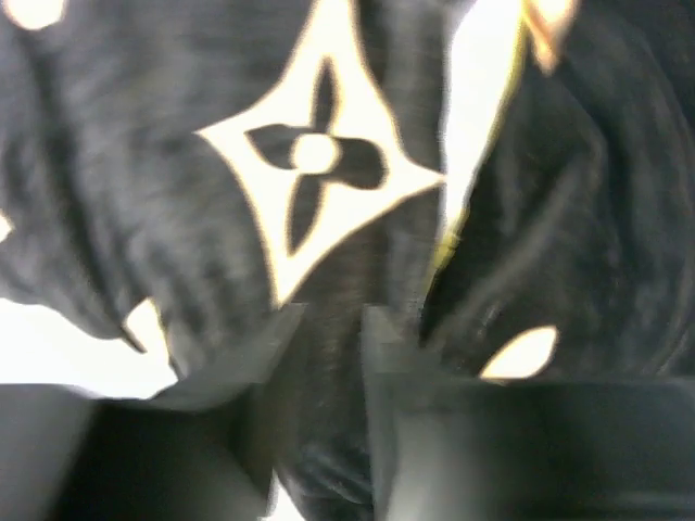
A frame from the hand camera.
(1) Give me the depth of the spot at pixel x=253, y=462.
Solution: 7.3cm.
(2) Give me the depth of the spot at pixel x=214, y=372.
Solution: 8.6cm.
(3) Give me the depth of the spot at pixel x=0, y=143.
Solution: 30.5cm.
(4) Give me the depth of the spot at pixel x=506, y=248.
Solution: 27.6cm.
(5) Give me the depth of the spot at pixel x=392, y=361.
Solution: 9.1cm.
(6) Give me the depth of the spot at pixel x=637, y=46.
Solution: 25.5cm.
